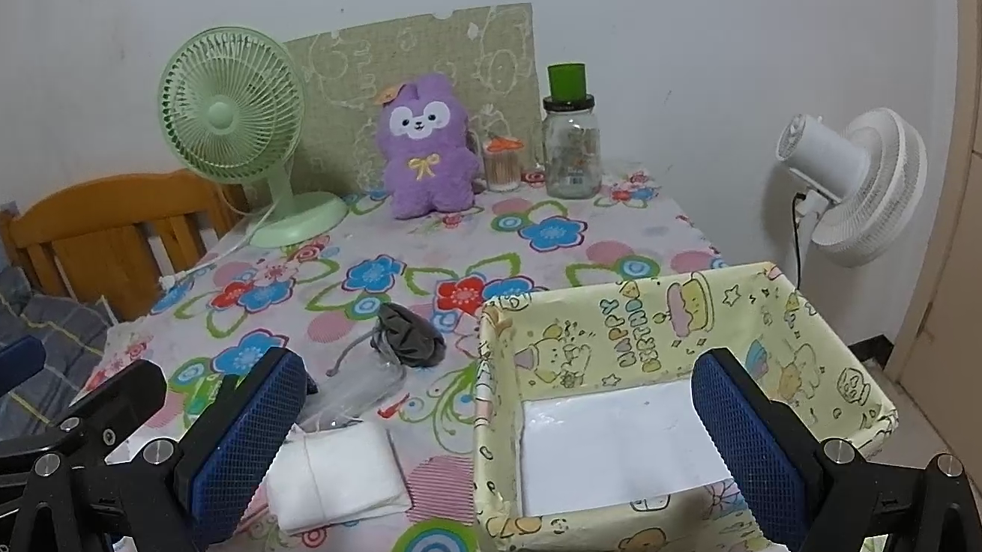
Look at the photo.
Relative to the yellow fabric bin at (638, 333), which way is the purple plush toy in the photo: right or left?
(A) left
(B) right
(A) left
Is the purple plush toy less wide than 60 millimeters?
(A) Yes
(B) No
(B) No
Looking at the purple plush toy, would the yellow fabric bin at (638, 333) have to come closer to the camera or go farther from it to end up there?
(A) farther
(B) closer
(A) farther
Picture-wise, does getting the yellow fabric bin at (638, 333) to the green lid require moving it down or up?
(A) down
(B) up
(B) up
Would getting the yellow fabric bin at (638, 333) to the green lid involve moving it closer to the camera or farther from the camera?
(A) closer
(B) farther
(B) farther
